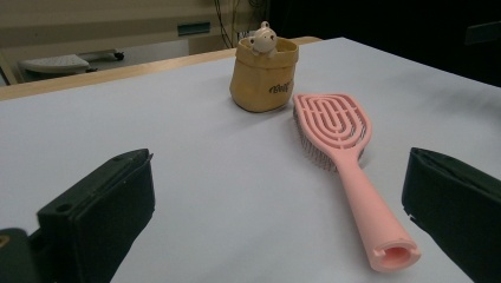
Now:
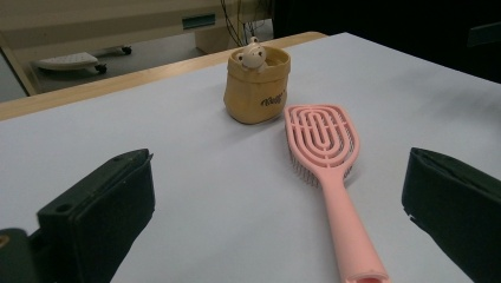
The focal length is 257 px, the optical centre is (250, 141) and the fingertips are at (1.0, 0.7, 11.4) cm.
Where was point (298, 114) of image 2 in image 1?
[307, 101]
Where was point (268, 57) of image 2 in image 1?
[277, 44]
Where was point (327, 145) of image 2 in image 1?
[339, 128]
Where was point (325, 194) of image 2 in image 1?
[341, 174]
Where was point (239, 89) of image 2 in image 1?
[247, 75]
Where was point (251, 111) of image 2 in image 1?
[258, 98]
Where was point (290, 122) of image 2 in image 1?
[300, 106]
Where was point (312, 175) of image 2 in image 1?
[325, 157]
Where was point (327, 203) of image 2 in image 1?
[344, 182]
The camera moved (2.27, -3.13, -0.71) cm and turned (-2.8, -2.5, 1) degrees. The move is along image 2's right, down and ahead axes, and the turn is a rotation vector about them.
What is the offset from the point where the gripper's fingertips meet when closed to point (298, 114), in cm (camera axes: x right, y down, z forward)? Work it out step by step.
In image 1: (307, 101)
Lens distortion: small
Without the rotation = (307, 101) rotated by (2.8, 2.5, -1) degrees = (319, 86)
Shift in y = 86 − 114 = -28 px
Pixels from centre = 86 − 141 = -55 px
Depth = (focal length × move down − pixels from centre × move ahead) ÷ shift = (257 × (-3.13) − (-55) × (-0.71)) ÷ (-28) = (-804.41 − 39.05) ÷ (-28) = -843.46 ÷ (-28) = 30.1 cm
Right of the camera = (x − centre x) × depth ÷ focal length = (298 − 250) × 30.1 ÷ 257 = 5.6 cm
Down from the camera = (y − centre y) × depth ÷ focal length = (114 − 141) × 30.1 ÷ 257 = -3.2 cm
Offset = (right, down, depth) − fingertips = (5.6, -3.2, 30.1) − (1.0, 0.7, 11.4) = (4.6, -3.9, 18.7) cm
Between the fingers? no
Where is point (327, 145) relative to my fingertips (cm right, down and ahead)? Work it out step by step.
In image 1: (339, 128)
Lens distortion: small
Without the rotation = (339, 128) rotated by (2.8, 2.5, -1) degrees = (352, 113)
Shift in y = 113 − 145 = -32 px
Pixels from centre = 113 − 141 = -28 px
Depth = (focal length × move down − pixels from centre × move ahead) ÷ shift = (257 × (-3.13) − (-28) × (-0.71)) ÷ (-32) = (-804.41 − 19.88) ÷ (-32) = -824.29 ÷ (-32) = 25.8 cm
Right of the camera = (x − centre x) × depth ÷ focal length = (327 − 250) × 25.8 ÷ 257 = 7.7 cm
Down from the camera = (y − centre y) × depth ÷ focal length = (145 − 141) × 25.8 ÷ 257 = 0.4 cm
Offset = (right, down, depth) − fingertips = (7.7, 0.4, 25.8) − (1.0, 0.7, 11.4) = (6.7, -0.3, 14.4) cm
Between the fingers? no
